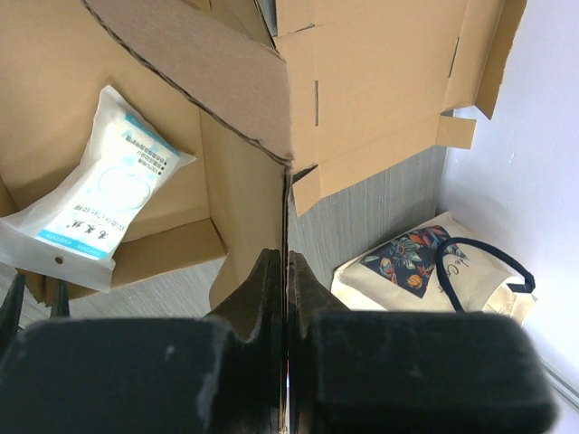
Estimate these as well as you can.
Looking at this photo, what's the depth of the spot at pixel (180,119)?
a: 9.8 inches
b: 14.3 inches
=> b
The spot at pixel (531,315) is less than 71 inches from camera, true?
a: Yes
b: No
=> a
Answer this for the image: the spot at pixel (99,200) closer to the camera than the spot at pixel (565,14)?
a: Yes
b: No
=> a
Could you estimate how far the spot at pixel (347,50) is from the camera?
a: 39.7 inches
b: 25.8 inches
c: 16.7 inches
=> c
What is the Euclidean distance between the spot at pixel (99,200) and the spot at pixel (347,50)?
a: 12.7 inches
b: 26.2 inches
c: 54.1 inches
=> a
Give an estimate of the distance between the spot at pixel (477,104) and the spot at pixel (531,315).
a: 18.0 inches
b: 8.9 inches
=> a
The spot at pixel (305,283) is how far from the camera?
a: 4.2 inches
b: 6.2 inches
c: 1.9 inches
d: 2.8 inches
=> a
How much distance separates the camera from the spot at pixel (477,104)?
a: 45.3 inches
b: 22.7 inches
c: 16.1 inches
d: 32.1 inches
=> b
